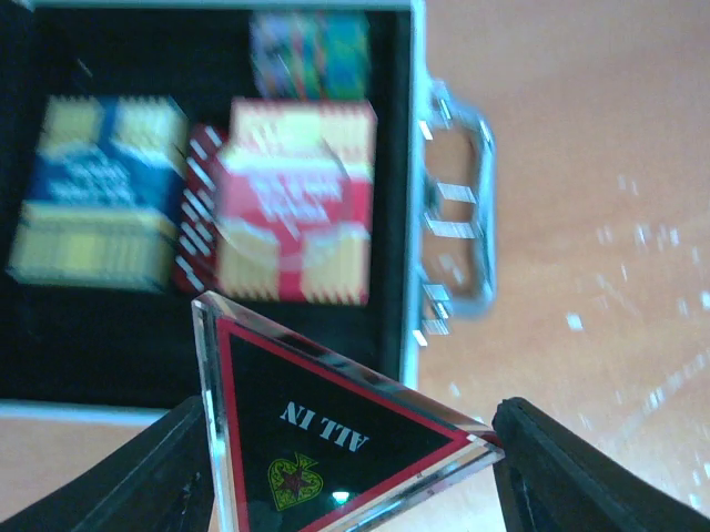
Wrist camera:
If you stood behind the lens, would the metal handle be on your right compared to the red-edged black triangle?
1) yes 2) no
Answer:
1) yes
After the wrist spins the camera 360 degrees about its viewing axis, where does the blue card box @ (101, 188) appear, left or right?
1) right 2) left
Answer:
2) left
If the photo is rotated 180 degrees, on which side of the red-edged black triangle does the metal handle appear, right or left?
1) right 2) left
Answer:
2) left
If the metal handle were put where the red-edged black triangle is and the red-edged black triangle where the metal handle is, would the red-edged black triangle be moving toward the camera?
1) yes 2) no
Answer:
2) no
